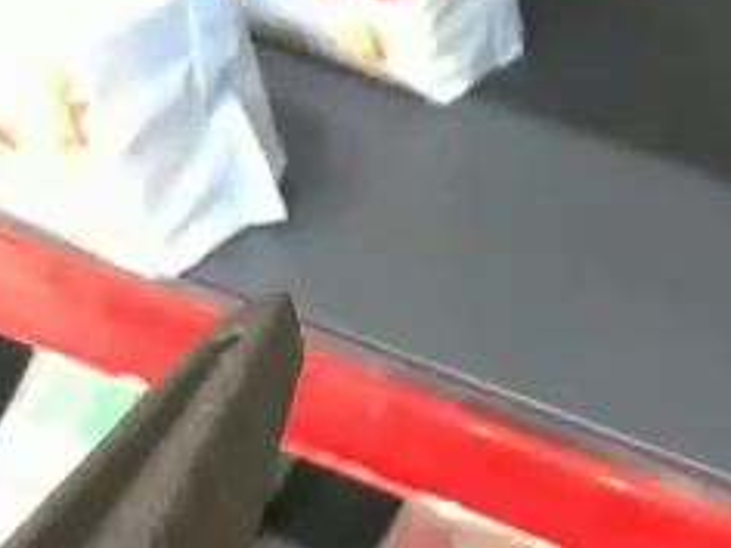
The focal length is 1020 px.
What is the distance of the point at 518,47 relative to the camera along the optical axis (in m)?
0.444

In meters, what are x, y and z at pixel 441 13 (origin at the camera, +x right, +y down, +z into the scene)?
(0.030, -0.098, 0.401)

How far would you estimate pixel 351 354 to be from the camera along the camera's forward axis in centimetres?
34.3

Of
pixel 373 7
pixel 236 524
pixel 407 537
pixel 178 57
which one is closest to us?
pixel 236 524

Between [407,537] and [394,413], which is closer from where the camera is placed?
[394,413]

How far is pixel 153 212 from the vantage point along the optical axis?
0.350 metres

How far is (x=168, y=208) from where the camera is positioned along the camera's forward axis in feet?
1.156

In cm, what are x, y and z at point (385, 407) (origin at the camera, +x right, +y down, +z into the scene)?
(0.7, 4.4, 34.1)

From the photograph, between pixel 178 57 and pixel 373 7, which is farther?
pixel 373 7

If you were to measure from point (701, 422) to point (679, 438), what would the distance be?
1.0cm

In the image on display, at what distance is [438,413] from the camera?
330 mm

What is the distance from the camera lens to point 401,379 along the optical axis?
1.099ft

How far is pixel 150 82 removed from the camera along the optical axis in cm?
31.7

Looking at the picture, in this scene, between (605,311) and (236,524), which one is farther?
(605,311)

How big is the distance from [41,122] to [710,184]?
0.232 m

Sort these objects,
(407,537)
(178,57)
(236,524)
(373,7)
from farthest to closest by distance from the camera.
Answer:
1. (407,537)
2. (373,7)
3. (178,57)
4. (236,524)

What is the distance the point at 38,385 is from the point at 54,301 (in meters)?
0.389

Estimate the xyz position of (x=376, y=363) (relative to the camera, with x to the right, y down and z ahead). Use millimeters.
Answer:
(4, 30, 339)

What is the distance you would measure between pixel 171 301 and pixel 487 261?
0.108 metres

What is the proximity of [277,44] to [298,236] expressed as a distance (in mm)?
118

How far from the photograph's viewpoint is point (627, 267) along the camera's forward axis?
1.176 ft

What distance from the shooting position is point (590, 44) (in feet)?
1.484

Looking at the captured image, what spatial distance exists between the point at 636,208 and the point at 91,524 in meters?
0.309
